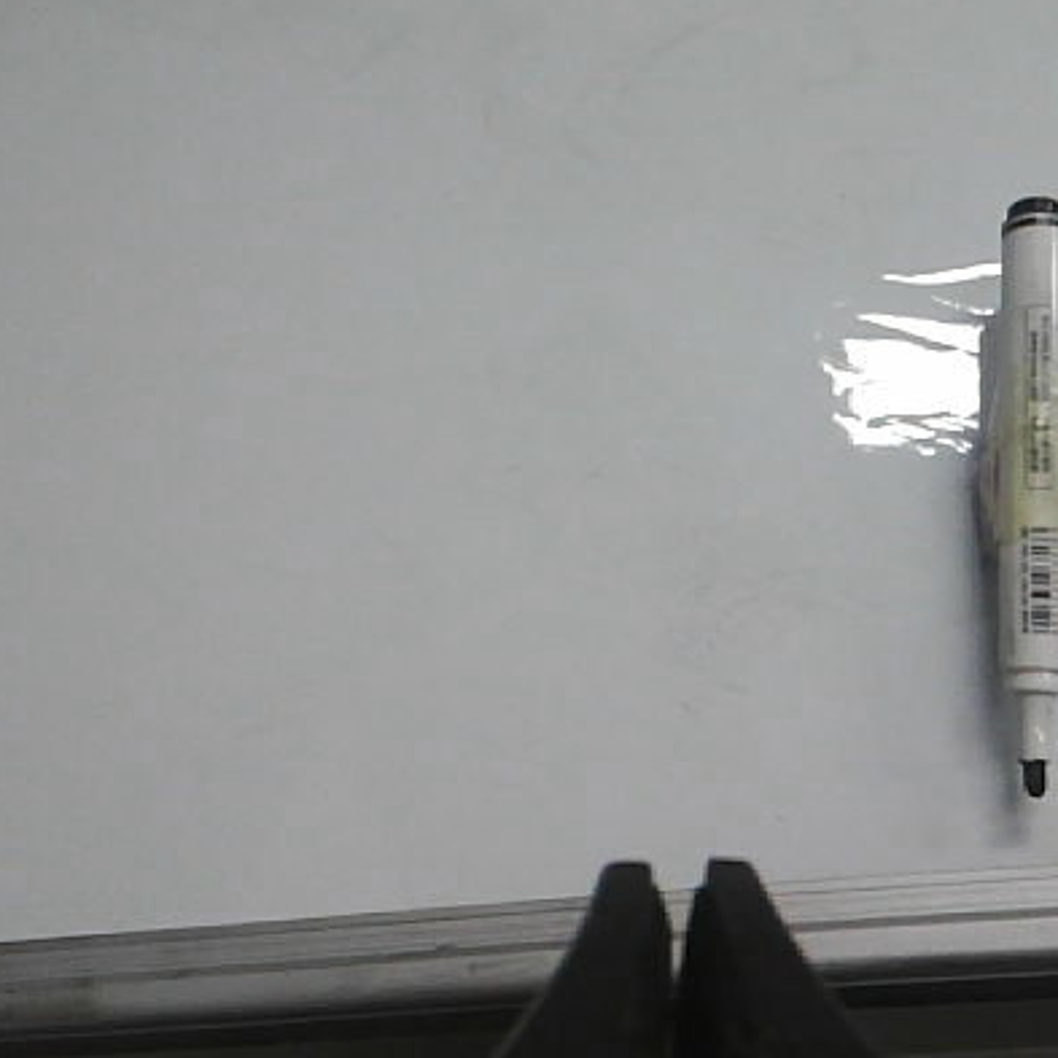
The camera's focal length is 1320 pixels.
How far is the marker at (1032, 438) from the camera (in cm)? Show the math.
Actual size: about 13.6 cm
Edges: (1032, 197), (1032, 795)
Size in the image = 795 - 197 = 598 px
Distance = focal length * actual size / size in the image = 1320 * 13.6 / 598 = 30.0 cm
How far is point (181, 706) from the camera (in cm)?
31.6
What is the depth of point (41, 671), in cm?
32.1
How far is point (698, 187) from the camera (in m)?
0.352
